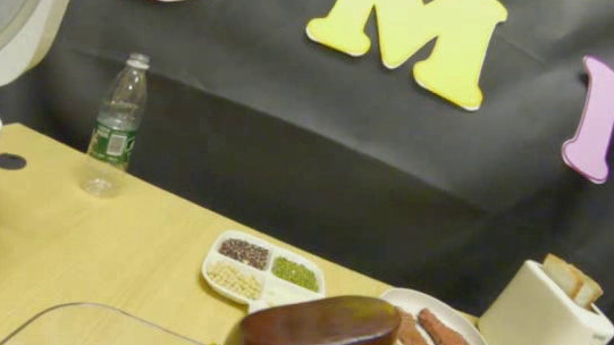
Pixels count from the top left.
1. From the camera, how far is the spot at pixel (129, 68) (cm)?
The depth is 42.4 cm.
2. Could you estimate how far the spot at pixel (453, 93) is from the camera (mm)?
Approximately 663 mm.
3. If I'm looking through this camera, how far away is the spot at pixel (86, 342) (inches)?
8.6 in or so.
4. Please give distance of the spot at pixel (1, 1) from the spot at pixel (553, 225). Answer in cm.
Estimated: 101.1 cm.
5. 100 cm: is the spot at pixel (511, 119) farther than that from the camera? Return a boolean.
false
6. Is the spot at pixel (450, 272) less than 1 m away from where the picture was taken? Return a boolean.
true
